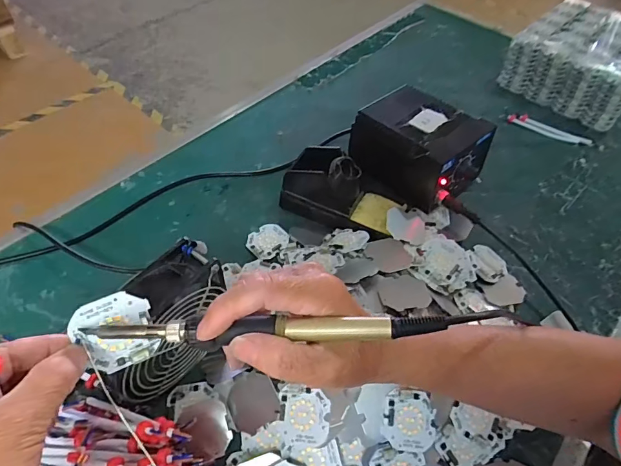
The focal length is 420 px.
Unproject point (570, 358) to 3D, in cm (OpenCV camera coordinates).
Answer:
(17.7, 8.6, 28.9)

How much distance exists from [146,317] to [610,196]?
593 mm

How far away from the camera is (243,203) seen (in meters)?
0.544

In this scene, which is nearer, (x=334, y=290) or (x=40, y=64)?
(x=334, y=290)

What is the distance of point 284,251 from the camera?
489 mm

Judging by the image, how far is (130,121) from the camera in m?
1.673

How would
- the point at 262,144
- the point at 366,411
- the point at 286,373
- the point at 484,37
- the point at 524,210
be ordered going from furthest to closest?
the point at 484,37, the point at 262,144, the point at 524,210, the point at 366,411, the point at 286,373

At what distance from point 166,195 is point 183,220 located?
1.91 inches

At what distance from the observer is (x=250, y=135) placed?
0.616 m

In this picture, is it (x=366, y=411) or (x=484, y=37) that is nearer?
(x=366, y=411)

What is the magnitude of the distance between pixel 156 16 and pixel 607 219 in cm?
255.6

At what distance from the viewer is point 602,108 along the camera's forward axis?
636 mm

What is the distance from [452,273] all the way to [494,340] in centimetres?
15.9

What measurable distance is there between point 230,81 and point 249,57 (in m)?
0.284

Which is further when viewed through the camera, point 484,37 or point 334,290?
point 484,37

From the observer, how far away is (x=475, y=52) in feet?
2.621

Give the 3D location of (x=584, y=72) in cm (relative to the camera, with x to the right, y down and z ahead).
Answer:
(40.0, -23.4, 61.9)

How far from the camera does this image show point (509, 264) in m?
0.497

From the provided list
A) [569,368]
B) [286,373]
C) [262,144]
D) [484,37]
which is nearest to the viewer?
[286,373]

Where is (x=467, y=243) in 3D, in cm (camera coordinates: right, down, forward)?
(18.9, 1.2, 51.1)

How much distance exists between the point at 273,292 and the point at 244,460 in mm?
210

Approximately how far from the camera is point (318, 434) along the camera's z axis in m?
0.344

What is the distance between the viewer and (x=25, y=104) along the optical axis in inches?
83.40
